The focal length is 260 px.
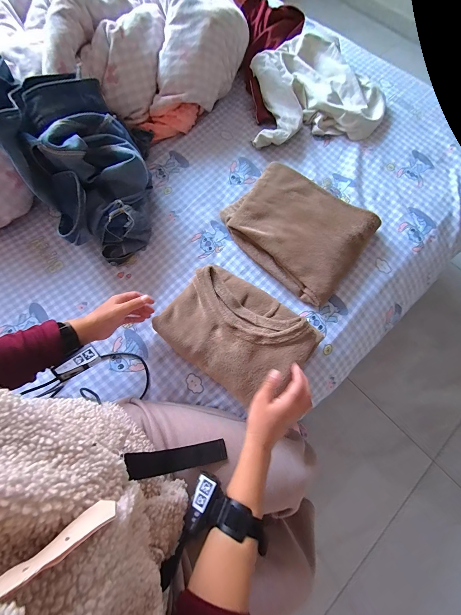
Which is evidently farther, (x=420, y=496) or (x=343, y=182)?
(x=420, y=496)

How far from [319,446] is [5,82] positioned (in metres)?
1.580

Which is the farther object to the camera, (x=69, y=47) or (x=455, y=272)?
(x=455, y=272)

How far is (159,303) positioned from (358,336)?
49.8 centimetres

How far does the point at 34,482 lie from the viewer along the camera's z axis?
183 mm

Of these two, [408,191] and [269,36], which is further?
[269,36]

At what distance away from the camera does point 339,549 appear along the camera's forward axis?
98.4cm

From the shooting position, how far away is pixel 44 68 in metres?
0.629

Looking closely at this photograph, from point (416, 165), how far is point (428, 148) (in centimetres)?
8.1

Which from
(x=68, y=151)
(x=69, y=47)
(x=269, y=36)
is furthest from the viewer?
(x=269, y=36)

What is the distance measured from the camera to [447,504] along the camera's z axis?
3.788 feet

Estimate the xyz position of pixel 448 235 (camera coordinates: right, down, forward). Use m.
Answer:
(0.609, -0.200, 0.721)

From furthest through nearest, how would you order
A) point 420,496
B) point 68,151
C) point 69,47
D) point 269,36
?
point 420,496, point 269,36, point 69,47, point 68,151

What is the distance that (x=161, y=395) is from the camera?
23.02 inches

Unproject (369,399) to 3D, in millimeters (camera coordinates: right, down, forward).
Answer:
(631, 417, 1169)

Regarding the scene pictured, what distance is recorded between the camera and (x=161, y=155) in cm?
78.5

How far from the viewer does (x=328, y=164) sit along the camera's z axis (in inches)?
30.11

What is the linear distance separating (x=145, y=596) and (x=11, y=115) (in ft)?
2.522

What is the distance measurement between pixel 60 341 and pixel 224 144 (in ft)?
2.344

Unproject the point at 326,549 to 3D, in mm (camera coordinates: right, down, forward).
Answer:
(372, 940, 1001)

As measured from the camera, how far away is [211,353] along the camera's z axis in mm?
517

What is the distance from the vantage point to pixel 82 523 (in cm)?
18.8

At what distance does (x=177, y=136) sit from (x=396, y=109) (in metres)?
0.710
